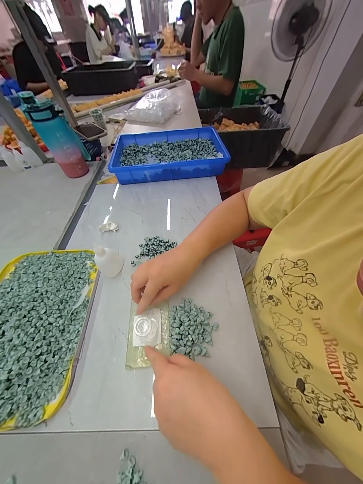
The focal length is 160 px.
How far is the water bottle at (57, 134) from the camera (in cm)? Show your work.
Opposite edges: (28, 91), (84, 175)
Actual span ≈ 31.1 cm
Apparent span = √((84 - 28)² + (175 - 91)²) = 101 px
Depth = focal length · actual span / apparent span = 160 · 31.1 / 101 = 49.3 cm
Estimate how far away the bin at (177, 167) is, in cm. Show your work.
Opposite edges: (108, 164), (229, 153)
Actual span ≈ 42.8 cm
Apparent span = √((229 - 108)² + (164 - 153)²) = 121 px
Depth = focal length · actual span / apparent span = 160 · 42.8 / 121 = 56.6 cm
